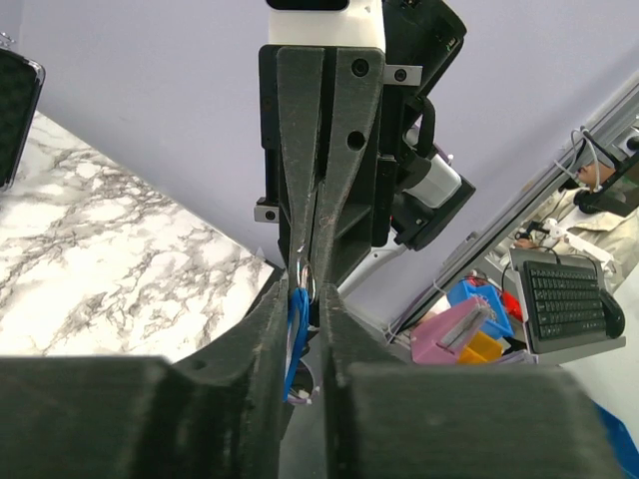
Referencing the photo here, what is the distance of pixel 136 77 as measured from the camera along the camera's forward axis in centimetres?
81.2

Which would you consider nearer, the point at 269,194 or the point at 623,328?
the point at 269,194

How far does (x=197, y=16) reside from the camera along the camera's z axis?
729mm

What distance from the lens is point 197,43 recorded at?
2.471ft

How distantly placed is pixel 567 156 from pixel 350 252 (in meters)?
0.64

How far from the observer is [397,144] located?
0.21 m

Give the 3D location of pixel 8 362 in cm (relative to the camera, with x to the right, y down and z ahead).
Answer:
(-2.8, 1.1, 3.4)

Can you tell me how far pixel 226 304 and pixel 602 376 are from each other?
252.6 cm

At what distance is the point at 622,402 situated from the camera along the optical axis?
7.038 feet

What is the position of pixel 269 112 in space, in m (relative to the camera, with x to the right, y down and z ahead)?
(-0.026, -0.066, 0.194)

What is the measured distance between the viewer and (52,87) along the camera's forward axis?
86.2 cm

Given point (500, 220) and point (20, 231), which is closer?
point (20, 231)

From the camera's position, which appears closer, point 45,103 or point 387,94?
point 387,94

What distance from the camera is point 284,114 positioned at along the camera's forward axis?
0.585ft

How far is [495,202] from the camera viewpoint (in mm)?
763

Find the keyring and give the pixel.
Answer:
(298, 329)

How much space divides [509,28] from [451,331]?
23.81 inches

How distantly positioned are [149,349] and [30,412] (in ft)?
2.07
